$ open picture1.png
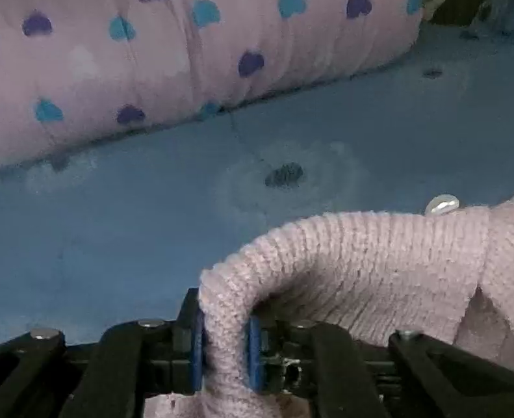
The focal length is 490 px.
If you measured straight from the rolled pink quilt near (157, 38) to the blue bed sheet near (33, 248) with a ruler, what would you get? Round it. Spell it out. Thirteen inches
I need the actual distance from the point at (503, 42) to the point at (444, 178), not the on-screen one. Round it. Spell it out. Twenty inches
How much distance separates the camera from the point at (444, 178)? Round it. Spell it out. Nineteen inches
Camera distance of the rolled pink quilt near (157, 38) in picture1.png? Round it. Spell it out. Twenty-five inches
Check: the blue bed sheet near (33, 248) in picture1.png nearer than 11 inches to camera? No
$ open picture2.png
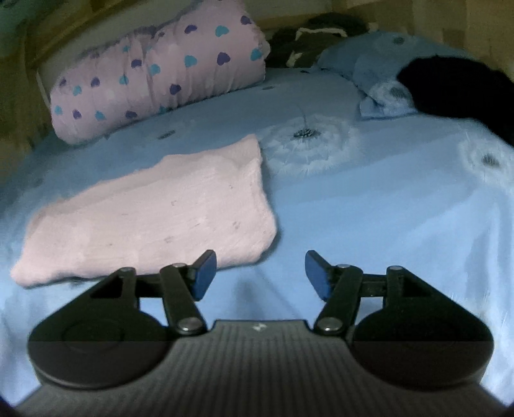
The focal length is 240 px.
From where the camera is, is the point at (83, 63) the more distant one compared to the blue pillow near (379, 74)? Yes
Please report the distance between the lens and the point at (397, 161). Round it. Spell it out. Eleven inches
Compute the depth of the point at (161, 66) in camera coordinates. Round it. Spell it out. Twenty-five inches
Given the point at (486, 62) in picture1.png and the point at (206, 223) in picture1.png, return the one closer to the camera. The point at (206, 223) in picture1.png
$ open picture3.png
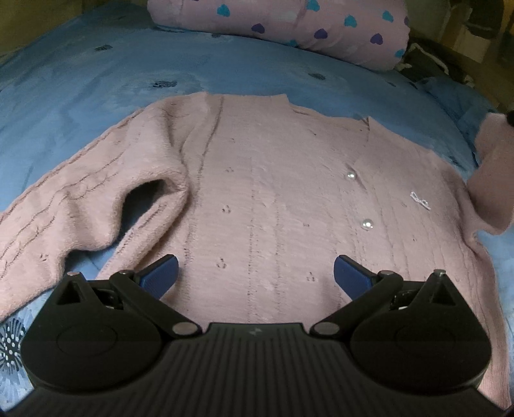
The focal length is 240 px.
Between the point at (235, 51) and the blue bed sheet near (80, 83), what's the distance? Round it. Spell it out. Fifteen inches
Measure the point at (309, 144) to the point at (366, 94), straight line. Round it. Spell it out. Fourteen inches
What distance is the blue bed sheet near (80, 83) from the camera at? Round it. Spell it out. Thirteen inches
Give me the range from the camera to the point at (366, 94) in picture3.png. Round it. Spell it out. Twenty inches
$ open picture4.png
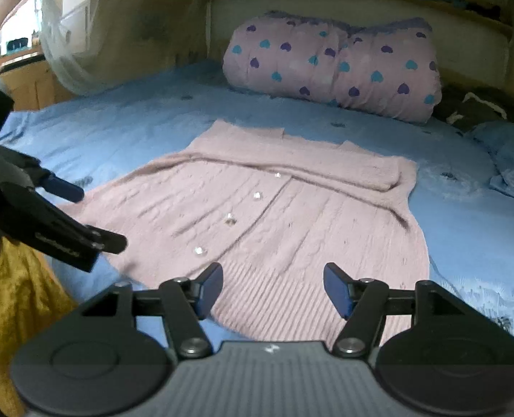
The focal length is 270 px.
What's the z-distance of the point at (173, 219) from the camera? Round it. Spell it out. Twelve inches
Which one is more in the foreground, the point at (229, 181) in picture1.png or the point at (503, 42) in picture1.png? The point at (229, 181) in picture1.png
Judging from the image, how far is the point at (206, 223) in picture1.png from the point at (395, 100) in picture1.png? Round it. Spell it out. Fourteen inches
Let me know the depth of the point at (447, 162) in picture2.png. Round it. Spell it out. Ten inches
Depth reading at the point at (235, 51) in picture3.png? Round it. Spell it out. Twenty-one inches
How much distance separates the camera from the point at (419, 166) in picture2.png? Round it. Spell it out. Ten inches
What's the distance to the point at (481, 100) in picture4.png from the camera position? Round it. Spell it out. Thirty-three inches
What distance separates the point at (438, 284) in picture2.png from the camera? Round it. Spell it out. Six inches
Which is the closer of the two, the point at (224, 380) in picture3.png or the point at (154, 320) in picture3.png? The point at (224, 380) in picture3.png
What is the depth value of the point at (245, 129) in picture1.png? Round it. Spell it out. Twenty-seven inches
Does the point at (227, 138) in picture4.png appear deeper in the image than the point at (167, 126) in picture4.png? No
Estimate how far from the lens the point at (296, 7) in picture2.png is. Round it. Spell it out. Thirty-nine inches
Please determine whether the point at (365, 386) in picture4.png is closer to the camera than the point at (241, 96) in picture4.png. Yes
